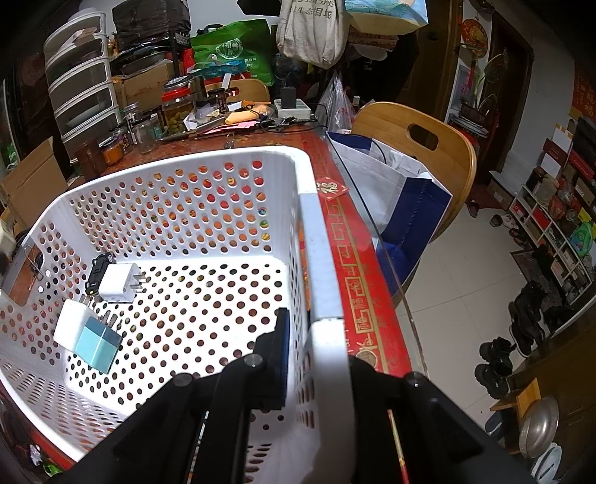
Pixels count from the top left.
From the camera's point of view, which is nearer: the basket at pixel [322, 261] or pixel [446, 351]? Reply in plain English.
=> The basket at pixel [322, 261] is closest.
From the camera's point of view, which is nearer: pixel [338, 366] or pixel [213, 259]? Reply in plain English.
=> Pixel [338, 366] is closest.
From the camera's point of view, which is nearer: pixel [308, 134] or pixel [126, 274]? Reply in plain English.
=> Pixel [126, 274] is closest.
